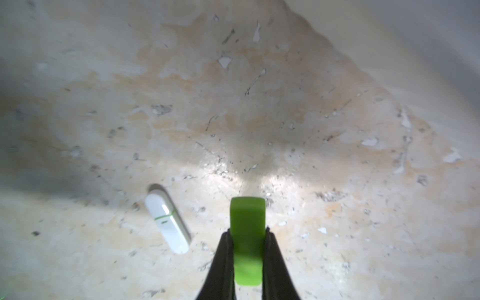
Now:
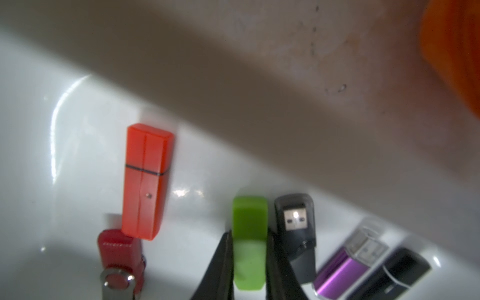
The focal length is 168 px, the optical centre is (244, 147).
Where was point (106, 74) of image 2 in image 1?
out of view
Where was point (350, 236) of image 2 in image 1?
out of view
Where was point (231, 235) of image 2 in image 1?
on the gripper
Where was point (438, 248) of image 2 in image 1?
out of view
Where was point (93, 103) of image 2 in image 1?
out of view
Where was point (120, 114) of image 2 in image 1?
out of view
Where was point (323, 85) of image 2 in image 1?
out of view
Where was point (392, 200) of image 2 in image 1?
out of view
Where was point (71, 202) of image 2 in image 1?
out of view
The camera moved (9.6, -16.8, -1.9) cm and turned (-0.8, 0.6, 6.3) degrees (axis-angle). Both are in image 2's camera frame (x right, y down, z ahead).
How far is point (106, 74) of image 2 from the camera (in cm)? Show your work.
In image 1: out of view, so can't triangulate
Depth ≈ 7.1 cm
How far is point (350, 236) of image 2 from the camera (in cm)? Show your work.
In image 1: out of view, so can't triangulate
Depth ≈ 10.1 cm
